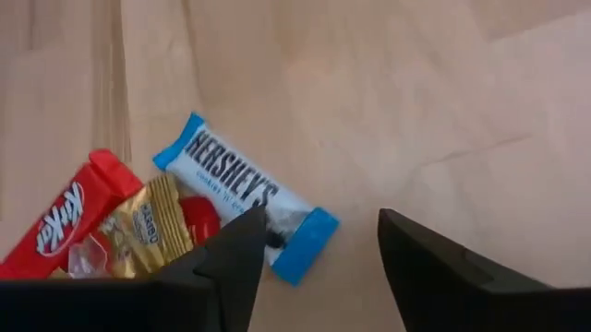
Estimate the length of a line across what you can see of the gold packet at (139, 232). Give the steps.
Real span ~ 3.8 cm
Edges: (104, 252), (181, 209)
Apparent span = sqrt((181 - 104)**2 + (252 - 209)**2) = 88 px
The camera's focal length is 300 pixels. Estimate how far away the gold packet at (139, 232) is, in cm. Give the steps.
Depth = focal length * real span / apparent span = 300 * 3.8 / 88 = 13.0 cm
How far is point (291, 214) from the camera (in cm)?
12.8
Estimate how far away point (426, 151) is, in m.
0.127
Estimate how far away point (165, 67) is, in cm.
17.1
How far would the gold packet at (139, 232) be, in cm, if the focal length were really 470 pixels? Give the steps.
Depth = focal length * real span / apparent span = 470 * 3.8 / 88 = 20.3 cm
